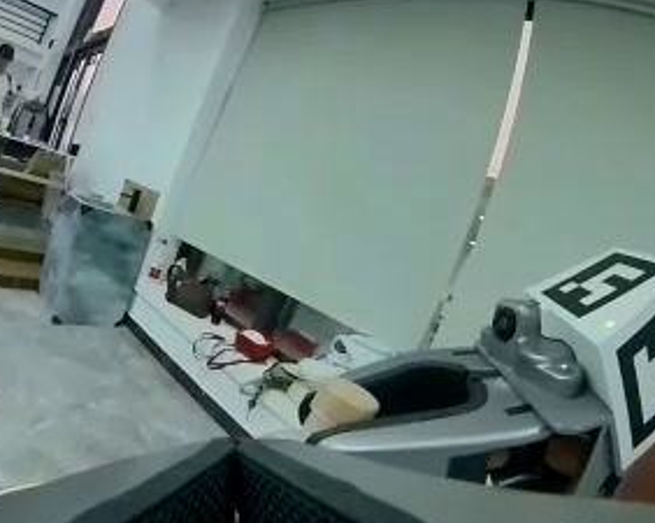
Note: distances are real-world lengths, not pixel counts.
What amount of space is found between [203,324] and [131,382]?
53.0cm

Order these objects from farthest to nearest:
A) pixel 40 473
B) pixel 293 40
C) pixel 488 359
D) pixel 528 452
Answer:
pixel 293 40
pixel 40 473
pixel 488 359
pixel 528 452

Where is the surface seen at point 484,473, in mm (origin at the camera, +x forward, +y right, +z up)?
(136, 70, -87)

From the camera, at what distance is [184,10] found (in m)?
2.421

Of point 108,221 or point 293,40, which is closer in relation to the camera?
point 108,221

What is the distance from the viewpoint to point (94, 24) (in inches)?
174.96

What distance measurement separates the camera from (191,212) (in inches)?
88.54

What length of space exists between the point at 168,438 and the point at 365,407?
1.594 meters

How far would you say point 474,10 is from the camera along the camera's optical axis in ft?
5.143

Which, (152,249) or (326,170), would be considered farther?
(152,249)

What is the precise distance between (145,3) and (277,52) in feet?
6.777

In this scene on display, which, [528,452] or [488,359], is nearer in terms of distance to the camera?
[528,452]

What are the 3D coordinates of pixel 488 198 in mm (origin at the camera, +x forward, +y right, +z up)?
(1489, 686, 260)

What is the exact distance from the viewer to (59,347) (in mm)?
1530

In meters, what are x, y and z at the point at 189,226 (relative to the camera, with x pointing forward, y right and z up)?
(2.237, -0.923, 0.244)

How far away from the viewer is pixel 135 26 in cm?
278.2

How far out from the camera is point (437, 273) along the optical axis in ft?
5.094

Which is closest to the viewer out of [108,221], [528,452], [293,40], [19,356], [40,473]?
[528,452]

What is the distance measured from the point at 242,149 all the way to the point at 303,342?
1.247 m

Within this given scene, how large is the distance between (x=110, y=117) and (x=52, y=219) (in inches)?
47.65

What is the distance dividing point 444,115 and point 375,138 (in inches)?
13.68

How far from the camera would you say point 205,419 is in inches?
65.22

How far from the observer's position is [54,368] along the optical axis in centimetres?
135.2
